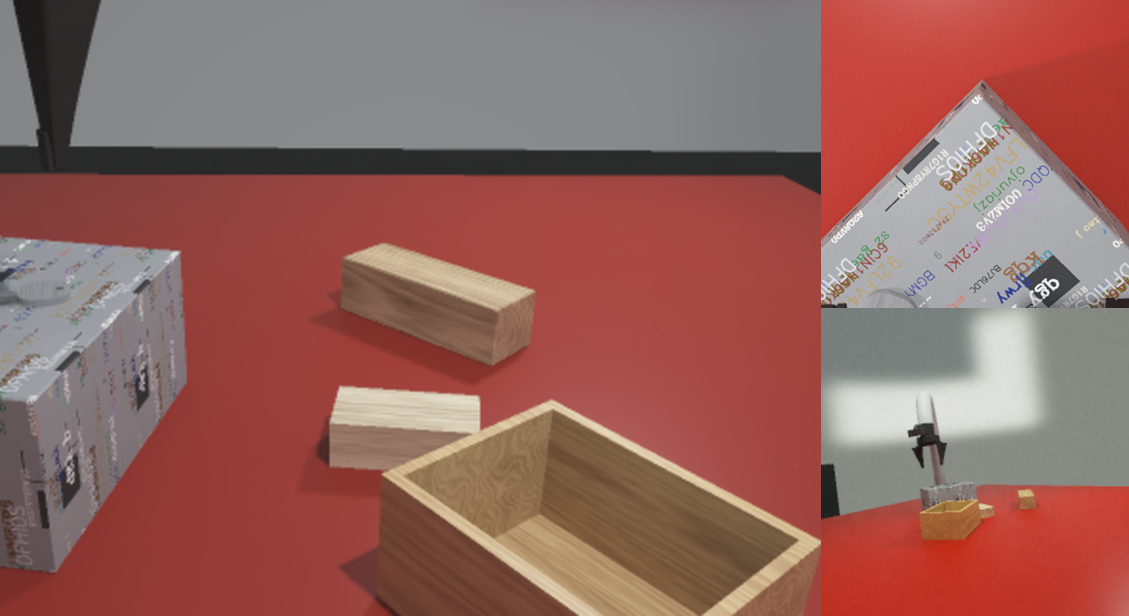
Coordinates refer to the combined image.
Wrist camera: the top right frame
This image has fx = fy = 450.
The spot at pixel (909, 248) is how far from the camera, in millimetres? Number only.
194

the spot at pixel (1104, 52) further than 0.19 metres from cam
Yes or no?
yes

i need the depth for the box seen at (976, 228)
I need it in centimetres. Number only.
19.1

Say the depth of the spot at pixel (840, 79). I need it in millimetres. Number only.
263

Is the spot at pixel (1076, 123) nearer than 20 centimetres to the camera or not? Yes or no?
no

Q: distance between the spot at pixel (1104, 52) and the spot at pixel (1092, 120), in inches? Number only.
1.6

